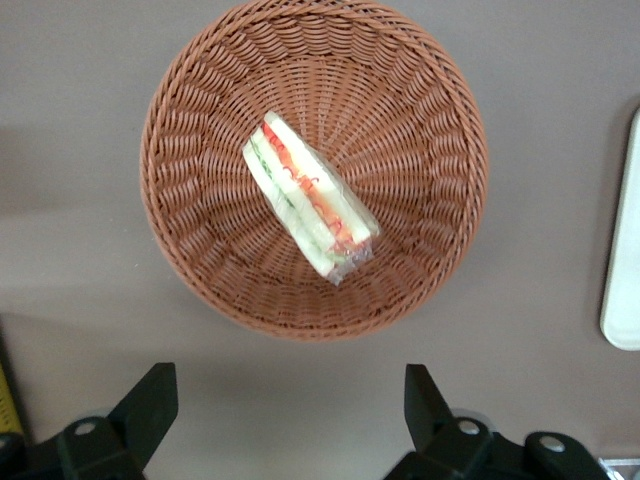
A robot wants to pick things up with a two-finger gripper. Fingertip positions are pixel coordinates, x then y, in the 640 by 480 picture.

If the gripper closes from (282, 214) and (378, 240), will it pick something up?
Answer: No

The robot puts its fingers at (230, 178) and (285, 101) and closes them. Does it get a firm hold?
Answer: No

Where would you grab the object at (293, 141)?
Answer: [[296, 255], [351, 178]]

